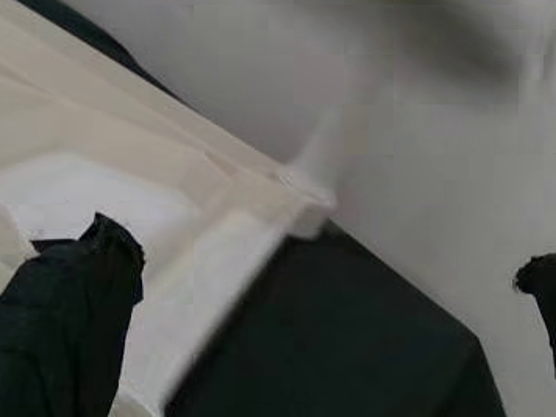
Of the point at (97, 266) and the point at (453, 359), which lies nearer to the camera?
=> the point at (97, 266)
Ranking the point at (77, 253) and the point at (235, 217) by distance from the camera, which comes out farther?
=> the point at (235, 217)
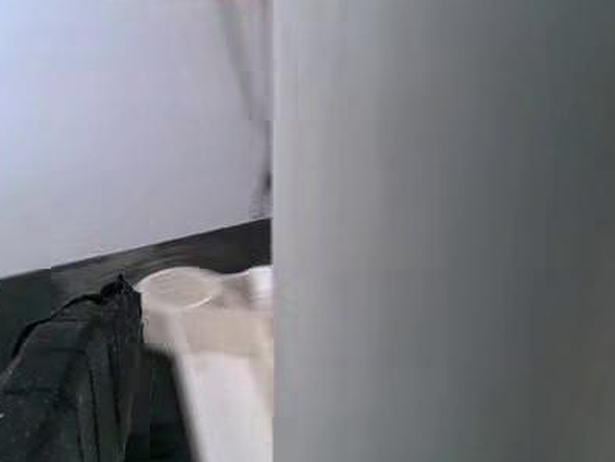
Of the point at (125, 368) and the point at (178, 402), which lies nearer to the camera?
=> the point at (125, 368)
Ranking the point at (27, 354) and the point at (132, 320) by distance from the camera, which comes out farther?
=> the point at (132, 320)
